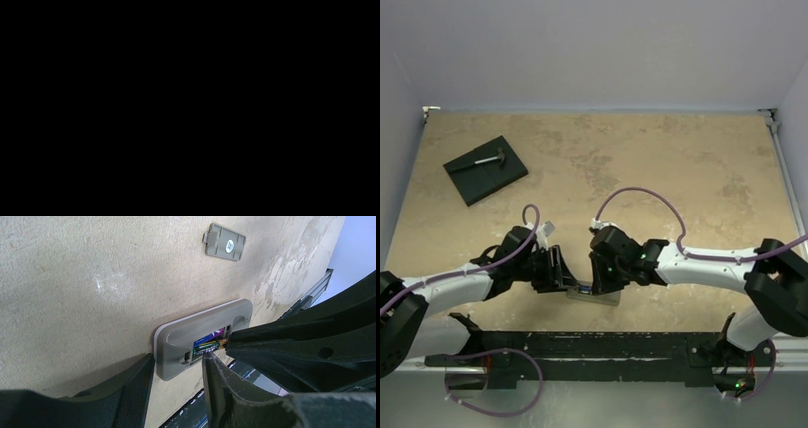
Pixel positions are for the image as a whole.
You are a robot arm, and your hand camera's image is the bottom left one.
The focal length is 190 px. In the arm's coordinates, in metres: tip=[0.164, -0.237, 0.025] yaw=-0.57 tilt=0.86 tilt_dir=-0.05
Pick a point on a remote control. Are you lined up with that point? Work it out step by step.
Remote control: pixel (177, 337)
Spot straight below the gripper: (180, 354)
Error right in the picture ≈ 0.000 m
Error up in the picture ≈ 0.014 m
Picture right, in the arm's axes = (cos(yaw), sin(yaw)) = (cos(-0.57), sin(-0.57)) = (0.842, -0.540)
Picture up, in the arm's axes = (-sin(yaw), cos(yaw)) = (0.540, 0.842)
Move = error right * picture right + error up * picture up = 0.000 * (0.842, -0.540) + 0.014 * (0.540, 0.842) = (0.008, 0.012) m
New position = tip + move = (0.164, -0.237) + (0.008, 0.012) = (0.172, -0.225) m
Distance to move = sqrt(0.008^2 + 0.012^2) = 0.014 m
Lined up (within 0.02 m)? 0.014 < 0.02, so yes
